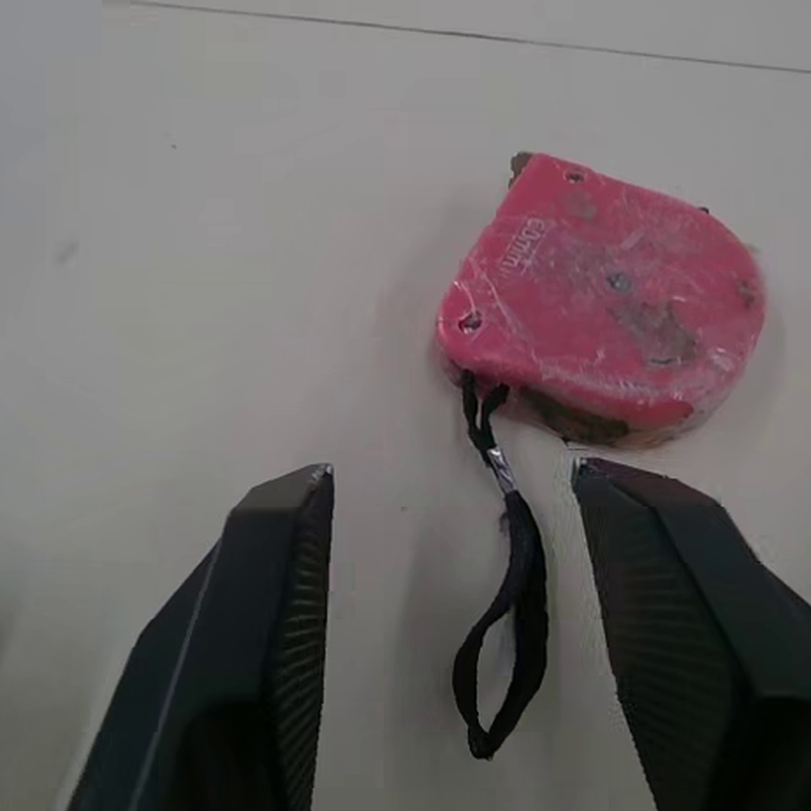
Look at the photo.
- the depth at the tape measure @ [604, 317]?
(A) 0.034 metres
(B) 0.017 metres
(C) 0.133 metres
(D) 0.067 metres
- (C) 0.133 metres
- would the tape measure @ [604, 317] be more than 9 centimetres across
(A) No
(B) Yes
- (A) No
